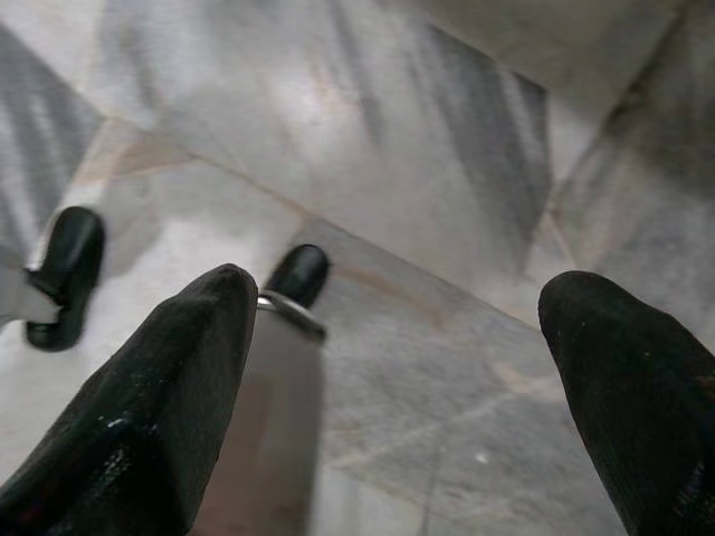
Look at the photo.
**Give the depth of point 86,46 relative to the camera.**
59.4 cm, roughly.

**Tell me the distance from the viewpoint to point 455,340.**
Somewhere near 66.5 cm.

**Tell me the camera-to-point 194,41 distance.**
Its depth is about 60.4 cm.

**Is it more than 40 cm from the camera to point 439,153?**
yes

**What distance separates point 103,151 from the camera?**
Close to 60.3 cm.

